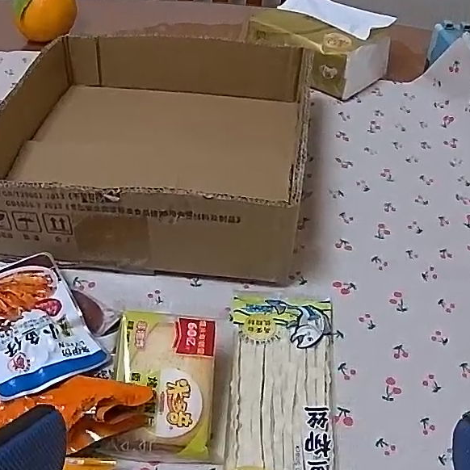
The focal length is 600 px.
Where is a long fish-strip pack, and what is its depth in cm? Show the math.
Pixel: (283, 409)
Edges: (221, 419), (332, 422)
Size in the image = √((332 − 221)² + (422 − 419)²) = 111 px
Actual size ≈ 6.6 cm
Depth = focal length × actual size / size in the image = 600 × 6.6 / 111 = 35.7 cm
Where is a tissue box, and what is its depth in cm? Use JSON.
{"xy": [335, 45], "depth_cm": 58.5}
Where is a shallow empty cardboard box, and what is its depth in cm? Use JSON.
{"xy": [129, 227], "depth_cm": 39.7}
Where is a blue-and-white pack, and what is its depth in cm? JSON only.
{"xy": [28, 328], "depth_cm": 35.3}
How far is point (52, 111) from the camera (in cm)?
54.9
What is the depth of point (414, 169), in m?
0.54
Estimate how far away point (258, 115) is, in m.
0.56
